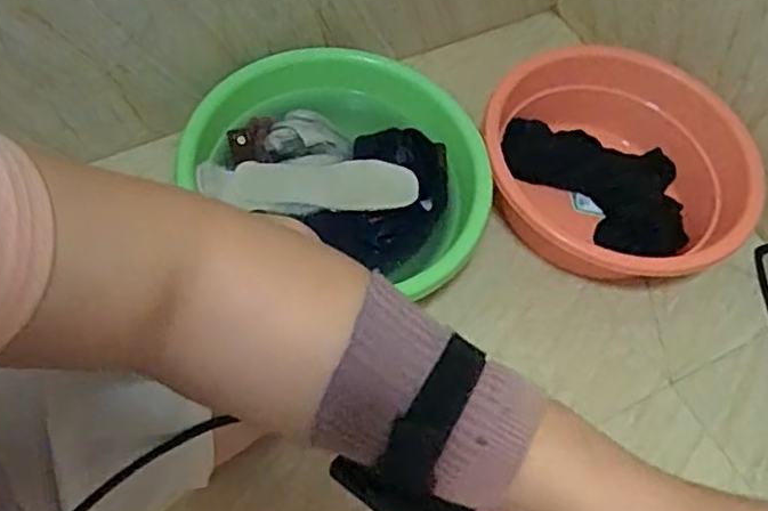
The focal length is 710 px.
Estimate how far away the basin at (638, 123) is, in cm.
94.1
